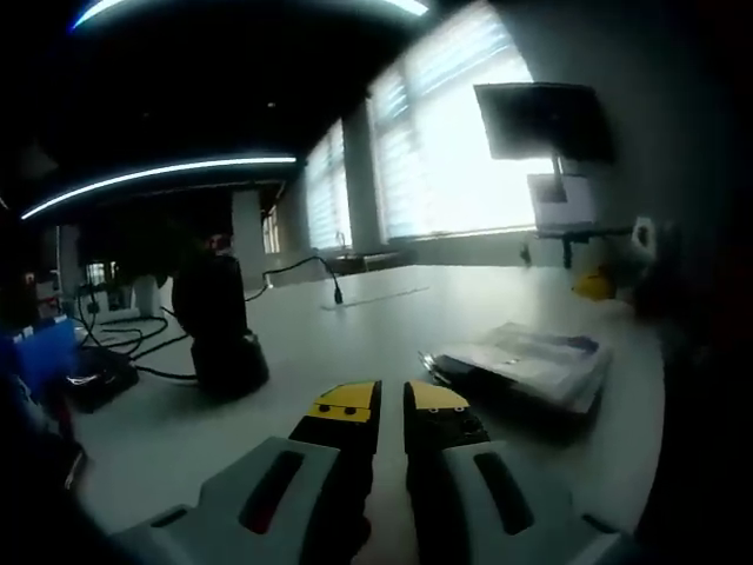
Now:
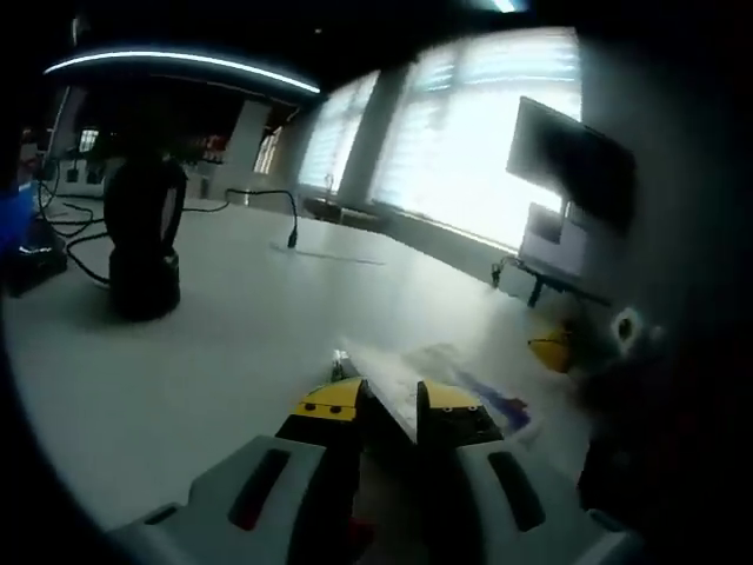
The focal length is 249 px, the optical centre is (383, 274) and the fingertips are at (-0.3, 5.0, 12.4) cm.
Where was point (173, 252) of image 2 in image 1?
[250, 331]
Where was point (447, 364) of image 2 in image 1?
[514, 334]
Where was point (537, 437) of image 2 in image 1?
[610, 361]
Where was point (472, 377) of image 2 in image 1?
[539, 335]
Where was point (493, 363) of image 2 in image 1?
[552, 319]
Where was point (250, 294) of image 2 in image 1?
[325, 349]
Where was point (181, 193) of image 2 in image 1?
[241, 279]
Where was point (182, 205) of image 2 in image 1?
[243, 289]
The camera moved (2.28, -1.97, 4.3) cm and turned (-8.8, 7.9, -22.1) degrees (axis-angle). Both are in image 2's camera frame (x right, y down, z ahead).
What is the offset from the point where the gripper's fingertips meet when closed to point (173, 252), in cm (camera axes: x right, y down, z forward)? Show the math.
Same point in image 1: (250, 331)
Lens distortion: too large to triangulate
Estimated depth ≈ 17.8 cm
Right of the camera ≈ -20.5 cm
Down from the camera ≈ -2.1 cm
From the fingertips = (right, down, depth) - fingertips = (-20.5, -2.1, 17.8) - (-0.3, 5.0, 12.4) = (-20.2, -7.1, 5.4) cm
Is that point where the fingertips would close? no
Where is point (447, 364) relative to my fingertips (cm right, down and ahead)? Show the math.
Same point in image 1: (514, 334)
Lens distortion: too large to triangulate
Estimated depth ≈ 26.7 cm
Right of the camera ≈ 7.4 cm
Down from the camera ≈ 10.4 cm
From the fingertips = (right, down, depth) - fingertips = (7.4, 10.4, 26.7) - (-0.3, 5.0, 12.4) = (7.7, 5.4, 14.3) cm
Is that point where the fingertips would close? no
